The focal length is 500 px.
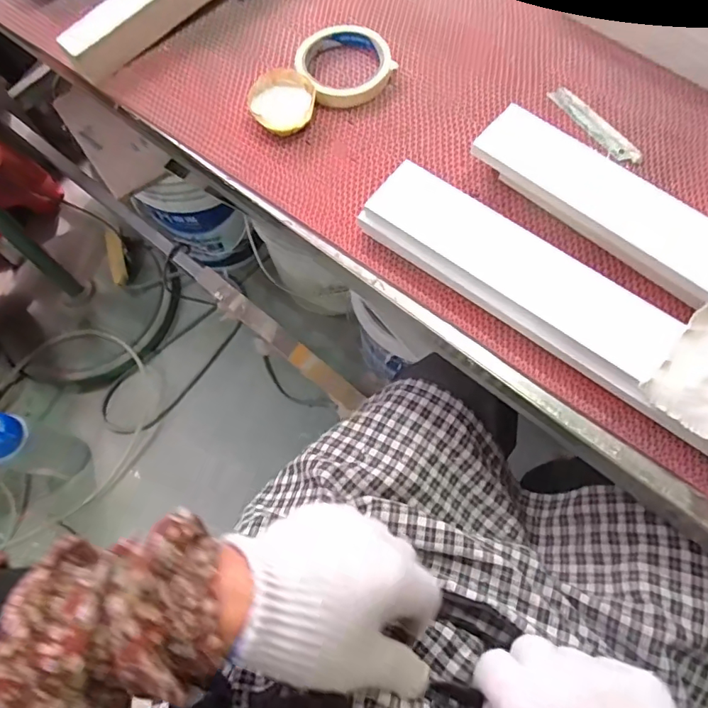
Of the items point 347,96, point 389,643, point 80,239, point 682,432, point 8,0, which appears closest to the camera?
point 389,643

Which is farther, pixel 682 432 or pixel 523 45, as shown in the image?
pixel 523 45

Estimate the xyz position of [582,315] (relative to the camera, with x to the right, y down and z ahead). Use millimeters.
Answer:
(171, -29, 374)

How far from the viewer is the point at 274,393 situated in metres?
1.15

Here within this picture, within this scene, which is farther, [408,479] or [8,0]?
[8,0]

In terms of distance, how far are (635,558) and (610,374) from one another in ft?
0.55

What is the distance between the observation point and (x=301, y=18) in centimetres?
53.4

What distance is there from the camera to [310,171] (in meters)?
0.47

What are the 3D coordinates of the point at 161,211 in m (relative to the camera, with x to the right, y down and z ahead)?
(-0.399, -0.295, 1.036)

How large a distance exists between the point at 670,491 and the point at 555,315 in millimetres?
151

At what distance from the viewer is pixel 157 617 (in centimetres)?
21.4

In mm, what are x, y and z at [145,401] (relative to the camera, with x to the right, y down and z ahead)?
(-468, 106, 1122)

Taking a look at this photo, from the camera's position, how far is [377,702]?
0.957 ft

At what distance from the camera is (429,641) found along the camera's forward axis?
1.129 ft

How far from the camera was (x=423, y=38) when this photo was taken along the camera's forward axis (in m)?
0.52

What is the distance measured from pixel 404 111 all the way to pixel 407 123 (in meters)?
0.01

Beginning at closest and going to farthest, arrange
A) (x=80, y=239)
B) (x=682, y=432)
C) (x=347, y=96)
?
(x=682, y=432) < (x=347, y=96) < (x=80, y=239)

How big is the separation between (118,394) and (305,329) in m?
0.44

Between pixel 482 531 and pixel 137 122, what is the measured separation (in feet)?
1.71

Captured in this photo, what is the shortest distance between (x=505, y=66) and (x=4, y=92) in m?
1.24

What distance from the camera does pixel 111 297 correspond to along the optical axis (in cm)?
114.7

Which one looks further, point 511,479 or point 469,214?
point 511,479

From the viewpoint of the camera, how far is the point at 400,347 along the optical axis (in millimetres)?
819
